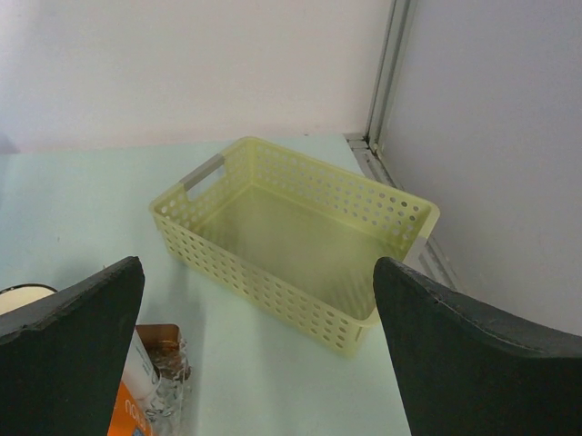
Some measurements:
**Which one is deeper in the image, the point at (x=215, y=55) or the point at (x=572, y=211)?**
point at (x=215, y=55)

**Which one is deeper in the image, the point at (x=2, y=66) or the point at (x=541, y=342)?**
point at (x=2, y=66)

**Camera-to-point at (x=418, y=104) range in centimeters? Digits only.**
63.7

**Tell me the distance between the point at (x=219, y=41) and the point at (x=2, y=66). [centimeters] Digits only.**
35.6

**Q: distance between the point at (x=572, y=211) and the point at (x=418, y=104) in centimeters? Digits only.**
30.9

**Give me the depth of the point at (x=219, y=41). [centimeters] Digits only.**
63.2

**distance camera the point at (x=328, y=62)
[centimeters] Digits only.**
69.2

